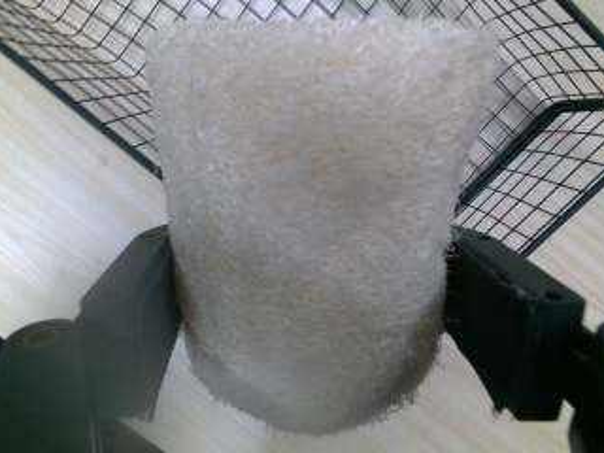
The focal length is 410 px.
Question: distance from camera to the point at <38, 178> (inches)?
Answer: 9.6 in

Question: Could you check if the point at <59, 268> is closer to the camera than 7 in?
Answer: no

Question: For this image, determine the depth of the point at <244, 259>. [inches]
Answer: 2.7 in

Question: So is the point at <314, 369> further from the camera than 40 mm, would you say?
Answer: yes

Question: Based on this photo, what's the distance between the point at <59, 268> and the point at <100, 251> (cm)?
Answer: 3.3 cm

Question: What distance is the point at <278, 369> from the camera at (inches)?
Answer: 3.1 in

